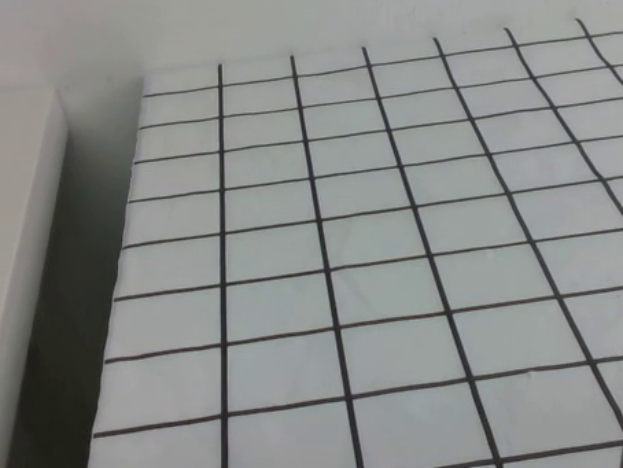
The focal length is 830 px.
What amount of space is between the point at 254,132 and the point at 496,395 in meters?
0.251

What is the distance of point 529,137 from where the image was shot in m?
0.481

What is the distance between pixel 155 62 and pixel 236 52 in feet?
0.182

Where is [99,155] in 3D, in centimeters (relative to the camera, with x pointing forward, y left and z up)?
(62.2, 15.5, 5.7)

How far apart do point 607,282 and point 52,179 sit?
1.110ft

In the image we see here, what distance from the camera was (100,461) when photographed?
33.2 centimetres

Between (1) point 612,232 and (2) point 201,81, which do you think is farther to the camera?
(2) point 201,81

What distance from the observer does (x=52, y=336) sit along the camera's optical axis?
701 millimetres

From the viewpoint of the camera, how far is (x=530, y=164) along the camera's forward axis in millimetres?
461

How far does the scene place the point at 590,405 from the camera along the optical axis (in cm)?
32.5

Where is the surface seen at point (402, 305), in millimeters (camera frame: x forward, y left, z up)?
(388, -43, -34)

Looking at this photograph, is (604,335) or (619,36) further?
(619,36)

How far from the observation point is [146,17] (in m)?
0.564

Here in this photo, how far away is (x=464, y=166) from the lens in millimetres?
468

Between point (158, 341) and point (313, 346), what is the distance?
0.073m

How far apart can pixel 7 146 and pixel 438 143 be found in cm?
26.9

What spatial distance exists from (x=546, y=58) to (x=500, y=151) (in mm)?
117

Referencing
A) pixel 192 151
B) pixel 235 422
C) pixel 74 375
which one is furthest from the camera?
pixel 74 375

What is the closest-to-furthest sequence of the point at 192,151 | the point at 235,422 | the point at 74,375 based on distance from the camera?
1. the point at 235,422
2. the point at 192,151
3. the point at 74,375

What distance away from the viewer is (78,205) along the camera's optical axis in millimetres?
643

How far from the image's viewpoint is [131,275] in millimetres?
423

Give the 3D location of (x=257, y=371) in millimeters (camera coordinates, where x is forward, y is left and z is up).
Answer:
(364, 24, -61)

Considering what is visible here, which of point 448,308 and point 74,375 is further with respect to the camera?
point 74,375
